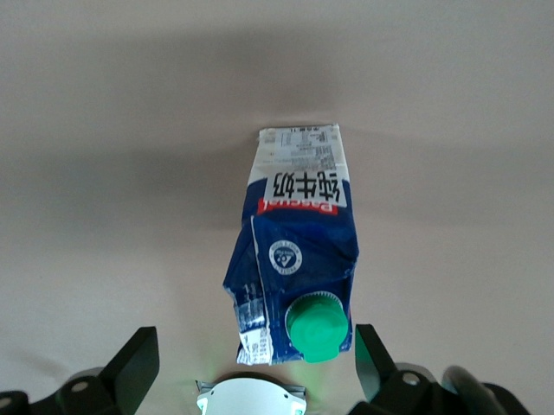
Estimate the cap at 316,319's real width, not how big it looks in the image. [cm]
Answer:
2.9
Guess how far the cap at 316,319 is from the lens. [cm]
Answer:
16.3
